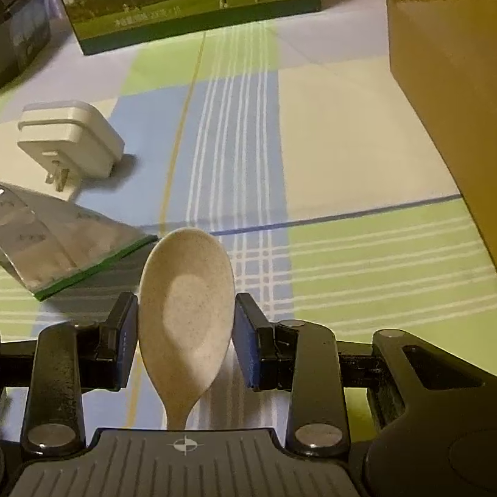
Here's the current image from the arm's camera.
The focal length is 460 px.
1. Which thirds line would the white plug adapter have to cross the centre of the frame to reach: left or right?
Right.
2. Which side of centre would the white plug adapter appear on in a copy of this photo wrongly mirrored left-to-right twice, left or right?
Left.
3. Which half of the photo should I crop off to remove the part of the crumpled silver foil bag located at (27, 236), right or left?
Left.
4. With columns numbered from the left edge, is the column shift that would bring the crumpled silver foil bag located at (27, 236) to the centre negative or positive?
Positive.
